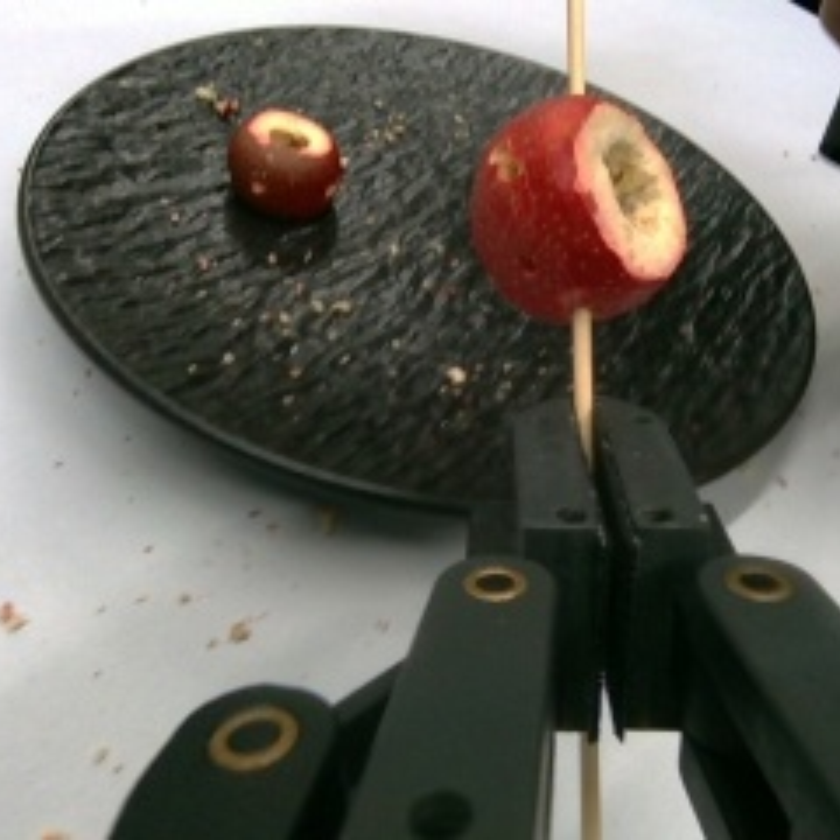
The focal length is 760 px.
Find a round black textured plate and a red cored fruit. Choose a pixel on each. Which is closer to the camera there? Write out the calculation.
Round black textured plate: pixel (320, 341), depth ≈ 17.7 cm
Red cored fruit: pixel (579, 211), depth ≈ 8.3 cm
Depths: 8.3 < 17.7
Closer: red cored fruit
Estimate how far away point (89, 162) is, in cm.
18.7
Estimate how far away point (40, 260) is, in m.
0.16
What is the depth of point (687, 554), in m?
0.07
